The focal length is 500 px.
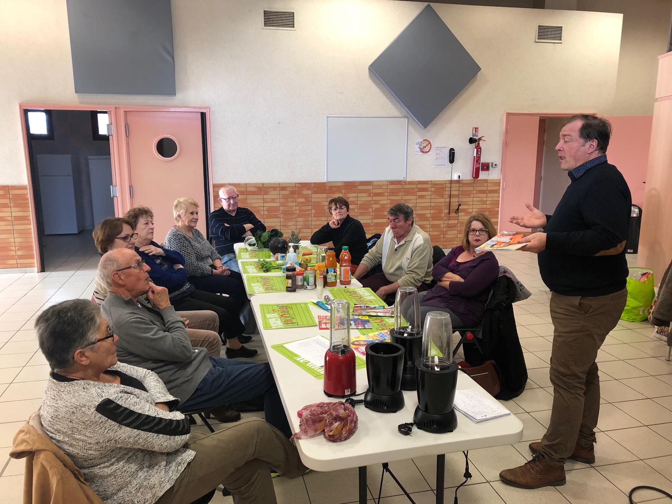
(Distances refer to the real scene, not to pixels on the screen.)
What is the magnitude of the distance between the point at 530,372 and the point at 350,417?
2.61 metres

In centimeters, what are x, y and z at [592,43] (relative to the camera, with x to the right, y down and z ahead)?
(421, -342, 813)

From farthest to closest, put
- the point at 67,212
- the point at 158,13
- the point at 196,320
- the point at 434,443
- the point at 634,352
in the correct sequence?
the point at 67,212, the point at 158,13, the point at 634,352, the point at 196,320, the point at 434,443

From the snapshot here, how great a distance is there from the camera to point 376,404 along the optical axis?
1.76 m

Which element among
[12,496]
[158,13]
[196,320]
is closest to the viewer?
[12,496]

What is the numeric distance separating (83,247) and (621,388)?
8237mm

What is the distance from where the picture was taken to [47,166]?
9.35m

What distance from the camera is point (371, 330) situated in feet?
8.29

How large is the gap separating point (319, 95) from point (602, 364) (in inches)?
207

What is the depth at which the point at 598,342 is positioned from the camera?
2424 mm

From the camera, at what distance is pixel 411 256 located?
157 inches

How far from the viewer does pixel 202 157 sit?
7289mm

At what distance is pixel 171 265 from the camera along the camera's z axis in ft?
12.3

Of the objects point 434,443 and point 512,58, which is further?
point 512,58

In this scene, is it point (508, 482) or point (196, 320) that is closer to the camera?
point (508, 482)

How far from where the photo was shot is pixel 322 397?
6.07 ft

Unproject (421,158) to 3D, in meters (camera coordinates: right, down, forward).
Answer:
(1.37, -1.50, 7.90)

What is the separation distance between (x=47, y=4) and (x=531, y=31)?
275 inches

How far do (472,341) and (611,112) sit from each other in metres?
7.06

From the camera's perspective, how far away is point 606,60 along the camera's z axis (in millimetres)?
8211

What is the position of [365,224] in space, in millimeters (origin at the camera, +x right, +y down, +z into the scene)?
(467, -438, 7945)

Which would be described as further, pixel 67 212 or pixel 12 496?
pixel 67 212

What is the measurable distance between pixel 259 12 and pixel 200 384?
241 inches
